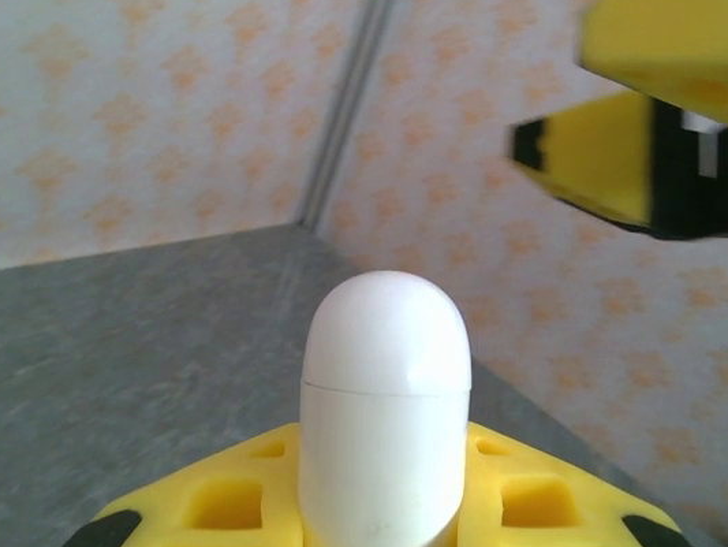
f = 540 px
Query: Seen from the camera, which is farther off, the spot at pixel (588, 413) or the spot at pixel (260, 194)? Tell me briefly.
Result: Farther: the spot at pixel (260, 194)
Query: How far is the spot at pixel (114, 300) from me, looking through this camera, in centimeters? Roughly is fine. Tell me briefly.
Result: Roughly 58 centimetres.
Query: the spot at pixel (456, 389) further than 3 centimetres from cam
Yes or no?
Result: yes
Query: Can you tell me whether the spot at pixel (93, 84) or the spot at pixel (646, 144) is closer to the camera? Tell me briefly.
Result: Going with the spot at pixel (646, 144).
Query: How far away does the spot at pixel (21, 242) sit from the point where this was shot, in centimeters? Roughly is fine. Tell me briefly.
Result: Roughly 59 centimetres from the viewpoint.
Query: How much distance lies between the spot at pixel (456, 389) and the spot at pixel (21, 242), point to point, in centimeters? Roughly is fine. Tell me briefly.
Result: Straight line: 65 centimetres.
